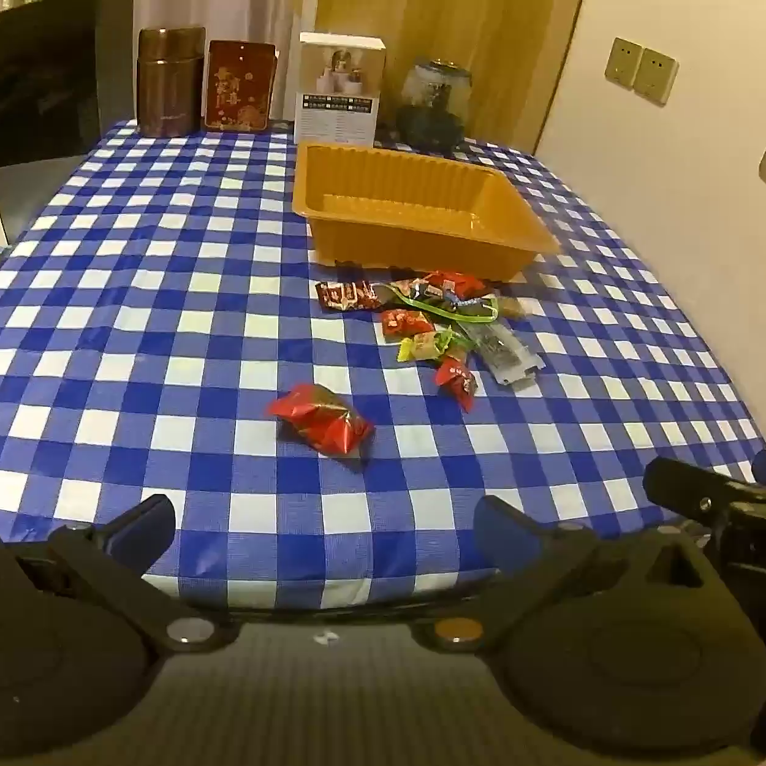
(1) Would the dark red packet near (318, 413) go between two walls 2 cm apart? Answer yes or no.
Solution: No
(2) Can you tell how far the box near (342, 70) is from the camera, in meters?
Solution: It's 0.579 m away.
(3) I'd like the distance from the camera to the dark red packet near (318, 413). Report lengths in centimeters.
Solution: Depth: 28.3 cm.
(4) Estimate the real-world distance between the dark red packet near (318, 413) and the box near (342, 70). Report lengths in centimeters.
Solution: About 58.2 cm.
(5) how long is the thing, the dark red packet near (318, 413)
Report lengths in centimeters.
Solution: I'd say 5.6 cm.
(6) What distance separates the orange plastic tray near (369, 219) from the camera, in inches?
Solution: About 15.3 in.
